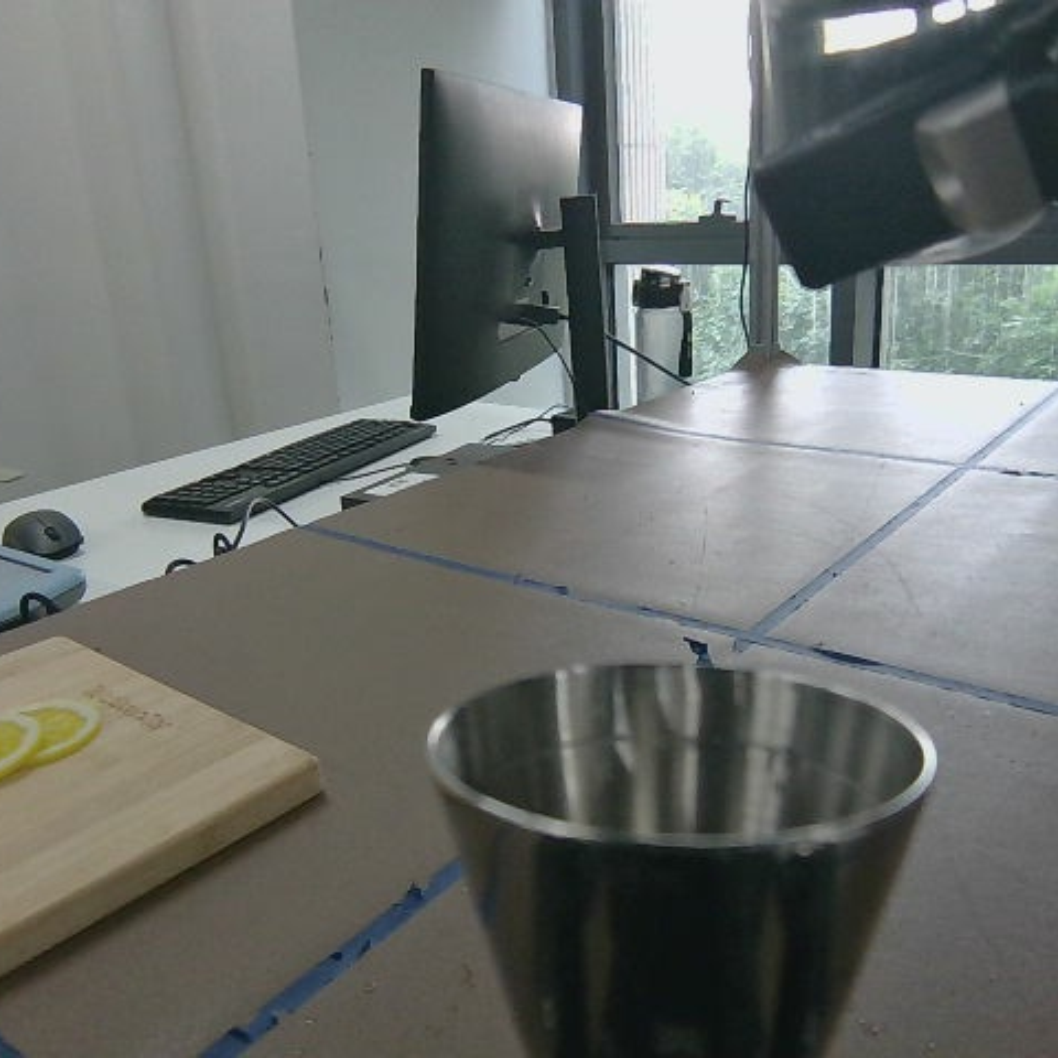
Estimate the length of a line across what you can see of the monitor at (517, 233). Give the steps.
True size ~ 31.2 cm
Opposite edges: (513, 381), (522, 94)
Size in the image = sqrt((522 - 513)**2 + (381 - 94)**2) = 287 px
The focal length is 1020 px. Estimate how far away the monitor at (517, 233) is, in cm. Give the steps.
Distance from the camera = focal length * true size / size in the image = 1020 * 31.2 / 287 = 110.9 cm
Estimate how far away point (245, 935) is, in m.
0.369
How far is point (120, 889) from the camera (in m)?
0.383
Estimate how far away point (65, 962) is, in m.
0.360
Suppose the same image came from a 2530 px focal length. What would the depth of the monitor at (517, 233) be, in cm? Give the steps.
Distance from the camera = focal length * true size / size in the image = 2530 * 31.2 / 287 = 275.0 cm
